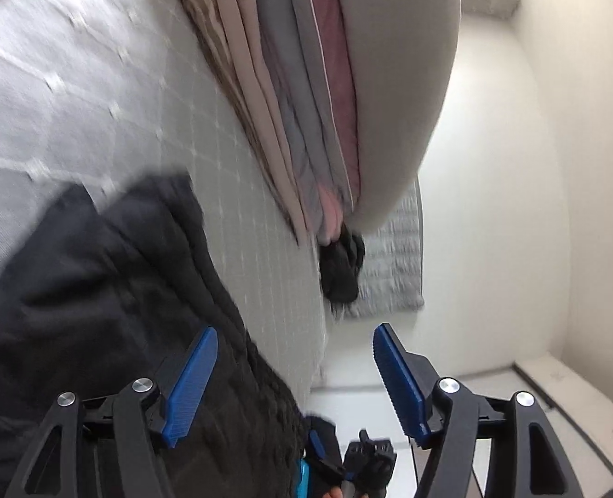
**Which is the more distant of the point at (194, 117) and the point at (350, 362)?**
The point at (350, 362).

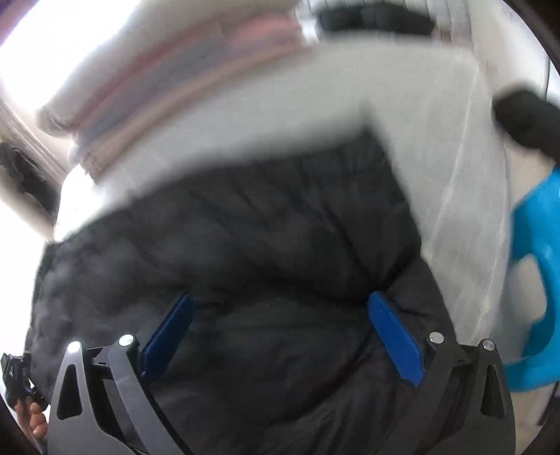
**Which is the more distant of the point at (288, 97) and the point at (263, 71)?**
The point at (263, 71).

